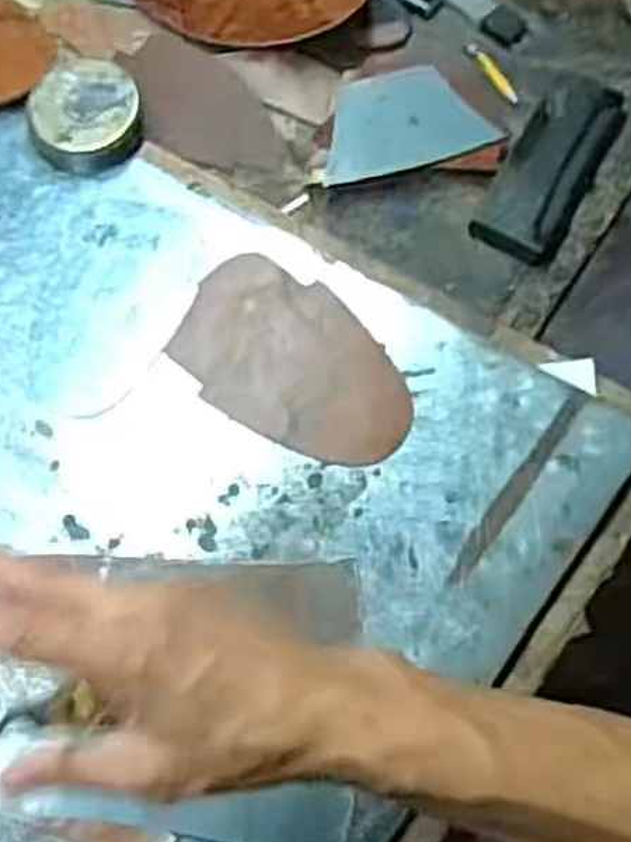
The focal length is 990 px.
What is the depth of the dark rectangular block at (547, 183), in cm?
67.5
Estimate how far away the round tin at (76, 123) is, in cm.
67.5
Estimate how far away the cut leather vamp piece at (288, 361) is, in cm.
61.6
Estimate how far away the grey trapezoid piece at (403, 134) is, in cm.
67.8
